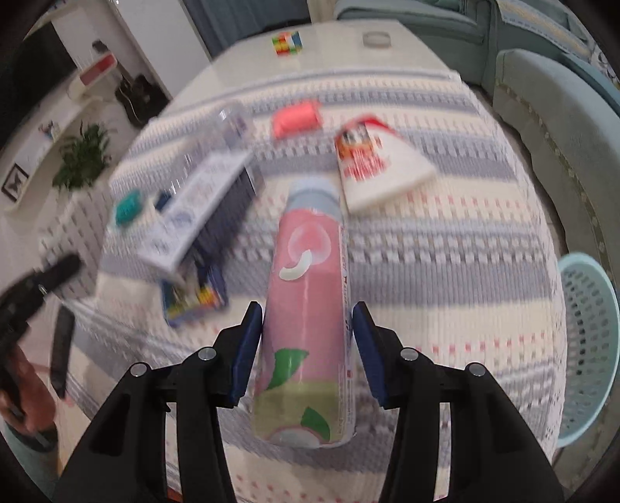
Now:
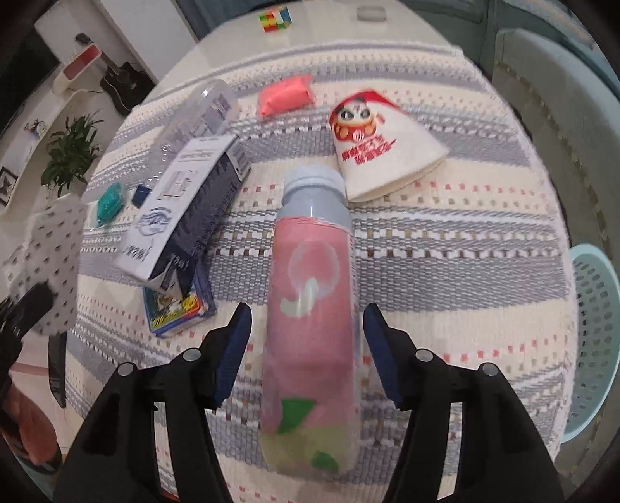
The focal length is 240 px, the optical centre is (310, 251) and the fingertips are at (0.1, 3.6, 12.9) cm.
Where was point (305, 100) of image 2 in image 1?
[314, 123]
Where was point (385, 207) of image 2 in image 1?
[381, 217]
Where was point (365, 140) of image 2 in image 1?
[364, 159]
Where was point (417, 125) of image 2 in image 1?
[411, 147]
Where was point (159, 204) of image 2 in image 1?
[182, 208]
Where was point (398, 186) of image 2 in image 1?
[392, 199]
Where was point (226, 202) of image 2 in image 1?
[241, 210]
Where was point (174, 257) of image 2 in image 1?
[196, 253]
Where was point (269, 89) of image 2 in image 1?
[282, 112]
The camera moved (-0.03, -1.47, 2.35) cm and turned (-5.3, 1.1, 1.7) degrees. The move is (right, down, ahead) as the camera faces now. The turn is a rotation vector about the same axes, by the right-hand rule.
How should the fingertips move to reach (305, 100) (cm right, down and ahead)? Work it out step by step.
Same point in image 1: (314, 123)
Lens distortion: too large to triangulate
Depth by eye ~ 20.4 cm
Right of the camera ~ -0.5 cm
Down from the camera ~ -15.0 cm
From the fingertips = (right, down, depth) - fingertips = (-0.5, -15.0, 20.4) - (0.1, 3.6, 12.9) = (-0.6, -18.6, 7.5) cm
Would the fingertips close on that exact spot? no
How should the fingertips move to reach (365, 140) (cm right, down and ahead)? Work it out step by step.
Same point in image 1: (364, 159)
Lens distortion: small
Corrected for the turn = (364, 159) rotated by (5.3, -1.1, -1.7) degrees = (358, 131)
Shift in y = 131 - 140 = -9 px, too small to triangulate
Depth by eye ~ 14.3 cm
Right of the camera ~ 3.7 cm
Down from the camera ~ -7.3 cm
From the fingertips = (right, down, depth) - fingertips = (3.7, -7.3, 14.3) - (0.1, 3.6, 12.9) = (3.6, -10.9, 1.4) cm
Would the fingertips close on that exact spot? no
